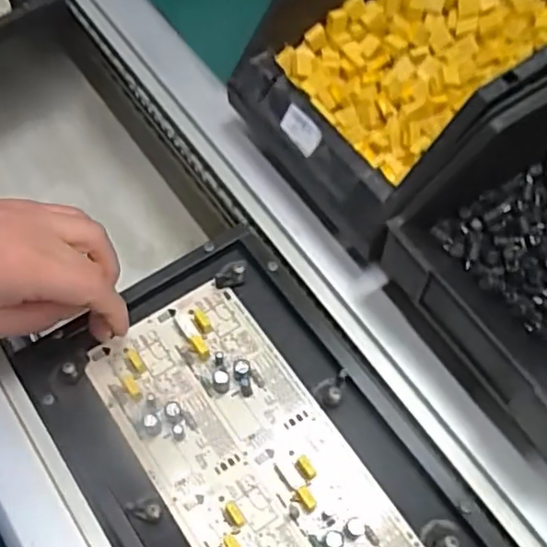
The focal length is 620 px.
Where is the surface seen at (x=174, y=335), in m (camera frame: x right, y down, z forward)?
(-0.063, 0.040, 0.383)

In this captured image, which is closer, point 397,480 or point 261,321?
point 397,480

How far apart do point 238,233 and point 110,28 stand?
213mm

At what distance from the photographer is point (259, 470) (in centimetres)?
34.1

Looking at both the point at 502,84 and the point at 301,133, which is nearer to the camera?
the point at 502,84

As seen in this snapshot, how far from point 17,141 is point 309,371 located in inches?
16.00

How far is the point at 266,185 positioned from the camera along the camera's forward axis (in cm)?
43.7

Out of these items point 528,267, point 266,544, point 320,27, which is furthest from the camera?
point 320,27

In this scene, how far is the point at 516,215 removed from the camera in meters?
0.372

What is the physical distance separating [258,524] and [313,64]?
0.935 ft

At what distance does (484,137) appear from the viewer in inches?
12.86

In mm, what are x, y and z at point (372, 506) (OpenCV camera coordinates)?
(54, 130, 335)

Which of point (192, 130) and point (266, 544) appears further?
point (192, 130)

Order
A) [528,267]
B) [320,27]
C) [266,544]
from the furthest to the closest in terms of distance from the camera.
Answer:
1. [320,27]
2. [528,267]
3. [266,544]

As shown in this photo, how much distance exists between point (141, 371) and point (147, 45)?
266 mm

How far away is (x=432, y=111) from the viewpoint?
0.403 meters

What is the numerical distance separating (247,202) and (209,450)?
17.3 cm

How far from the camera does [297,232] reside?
416 millimetres

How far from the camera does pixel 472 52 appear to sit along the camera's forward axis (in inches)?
17.64

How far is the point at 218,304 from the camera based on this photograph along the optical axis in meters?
0.396

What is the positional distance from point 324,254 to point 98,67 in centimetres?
28.4

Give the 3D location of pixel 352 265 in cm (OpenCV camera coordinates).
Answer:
(4.7, -0.2, 39.7)

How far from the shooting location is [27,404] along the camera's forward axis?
0.350 m
